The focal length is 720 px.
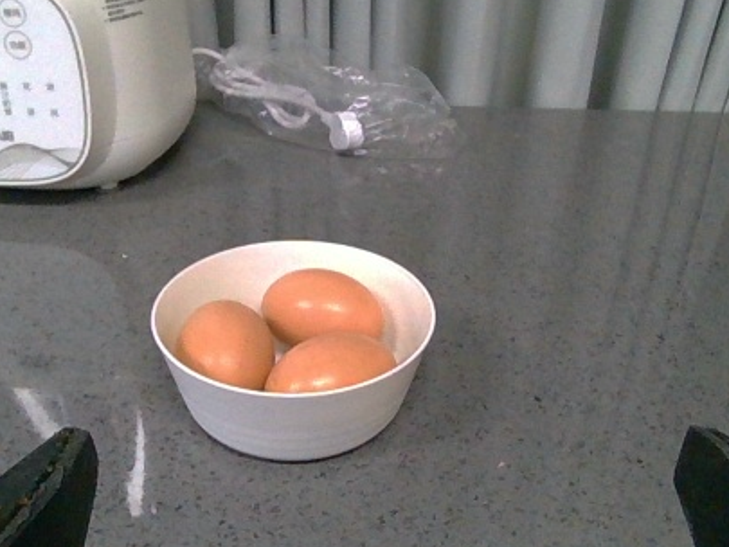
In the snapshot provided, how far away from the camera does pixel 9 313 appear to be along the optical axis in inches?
14.62

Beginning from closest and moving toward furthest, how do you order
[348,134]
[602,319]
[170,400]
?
[170,400], [602,319], [348,134]

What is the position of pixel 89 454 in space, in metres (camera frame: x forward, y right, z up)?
(0.096, -0.038, -0.025)

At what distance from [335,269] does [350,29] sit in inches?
16.01

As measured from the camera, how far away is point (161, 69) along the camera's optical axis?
496mm

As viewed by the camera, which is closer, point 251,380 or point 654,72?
point 251,380

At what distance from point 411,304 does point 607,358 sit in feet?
0.363

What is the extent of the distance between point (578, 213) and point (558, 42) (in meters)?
0.269

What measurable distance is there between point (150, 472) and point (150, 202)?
0.879 feet

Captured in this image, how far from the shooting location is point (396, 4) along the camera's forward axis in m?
0.670

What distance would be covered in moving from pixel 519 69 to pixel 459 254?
1.174 feet

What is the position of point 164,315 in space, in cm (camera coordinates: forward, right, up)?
(30.1, -8.5, -1.8)

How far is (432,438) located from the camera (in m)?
0.303

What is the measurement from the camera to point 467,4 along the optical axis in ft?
2.252

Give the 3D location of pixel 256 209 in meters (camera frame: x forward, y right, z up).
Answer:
(0.498, -0.076, 0.045)

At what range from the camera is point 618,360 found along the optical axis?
35.9 cm

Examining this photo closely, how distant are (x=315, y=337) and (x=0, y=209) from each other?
0.998ft

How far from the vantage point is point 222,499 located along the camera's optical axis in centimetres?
26.7

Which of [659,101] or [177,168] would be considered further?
[659,101]

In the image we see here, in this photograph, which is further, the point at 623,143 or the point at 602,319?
the point at 623,143

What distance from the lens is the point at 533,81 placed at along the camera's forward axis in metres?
0.739

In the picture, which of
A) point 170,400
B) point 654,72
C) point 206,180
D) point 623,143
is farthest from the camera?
point 654,72

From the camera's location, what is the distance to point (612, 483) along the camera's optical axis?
287 mm
